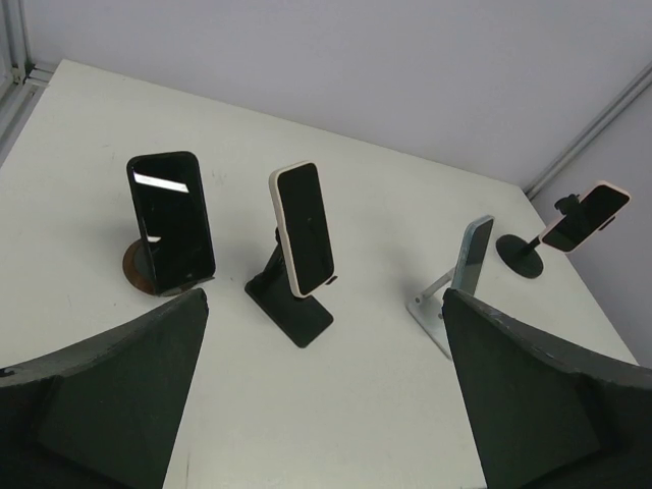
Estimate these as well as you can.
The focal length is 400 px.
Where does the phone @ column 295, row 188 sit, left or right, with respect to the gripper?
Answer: Measured against the claw, the phone @ column 295, row 188 lies left.
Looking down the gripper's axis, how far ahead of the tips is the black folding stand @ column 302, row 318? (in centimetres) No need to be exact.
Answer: The along-axis distance from the fingertips to the black folding stand @ column 302, row 318 works out to 18 cm.
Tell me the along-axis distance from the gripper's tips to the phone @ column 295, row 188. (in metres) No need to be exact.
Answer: Ignoring sideways offset, the phone @ column 295, row 188 is ahead of the fingertips along the gripper's axis by 0.25 m.
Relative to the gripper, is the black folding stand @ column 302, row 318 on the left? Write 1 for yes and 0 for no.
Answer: 1
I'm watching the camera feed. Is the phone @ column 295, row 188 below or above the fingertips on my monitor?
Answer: The phone @ column 295, row 188 appears above the fingertips in the image.
